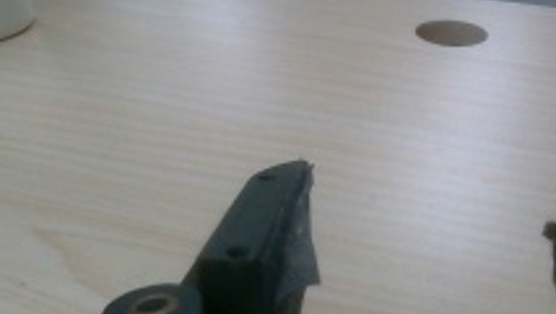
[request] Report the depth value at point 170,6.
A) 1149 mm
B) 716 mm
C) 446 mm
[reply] C
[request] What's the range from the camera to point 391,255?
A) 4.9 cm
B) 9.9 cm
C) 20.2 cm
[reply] C
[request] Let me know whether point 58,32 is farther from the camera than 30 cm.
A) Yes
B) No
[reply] A
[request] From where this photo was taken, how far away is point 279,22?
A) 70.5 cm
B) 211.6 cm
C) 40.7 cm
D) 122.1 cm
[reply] C
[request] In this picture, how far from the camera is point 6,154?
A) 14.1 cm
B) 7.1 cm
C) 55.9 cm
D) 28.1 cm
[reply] D
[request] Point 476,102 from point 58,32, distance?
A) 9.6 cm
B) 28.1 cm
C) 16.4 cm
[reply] B
